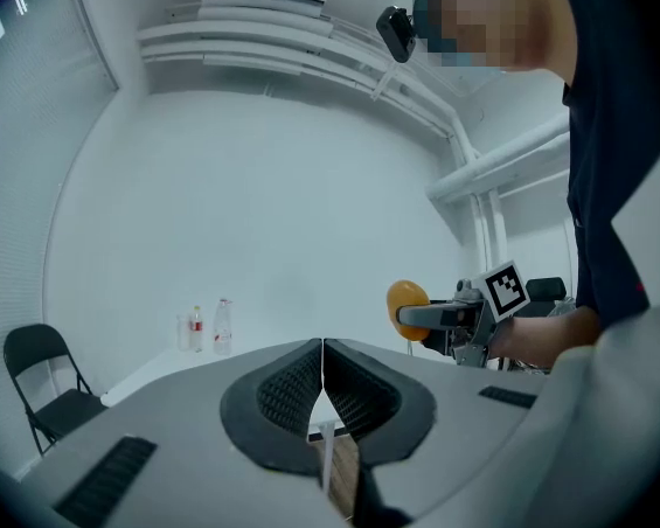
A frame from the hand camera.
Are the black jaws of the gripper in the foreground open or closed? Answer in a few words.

Closed at the tips

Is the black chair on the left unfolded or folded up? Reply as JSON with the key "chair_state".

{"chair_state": "unfolded"}

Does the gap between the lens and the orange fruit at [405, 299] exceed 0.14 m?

yes

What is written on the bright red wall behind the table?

The wall behind the table is white rather than red, and no writing is visible on it.

